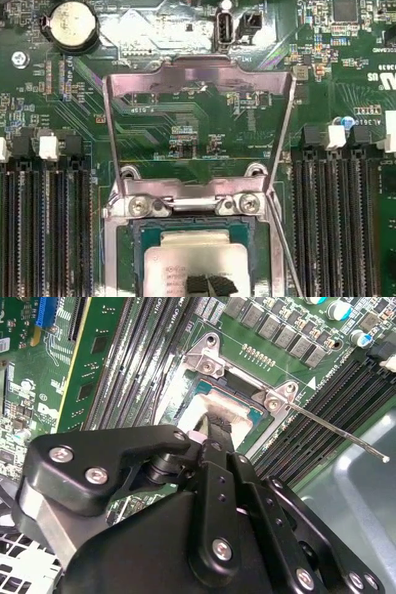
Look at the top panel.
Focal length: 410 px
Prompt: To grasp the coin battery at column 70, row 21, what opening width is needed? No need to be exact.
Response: 1 in

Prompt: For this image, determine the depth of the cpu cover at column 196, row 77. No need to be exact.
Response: 7 in

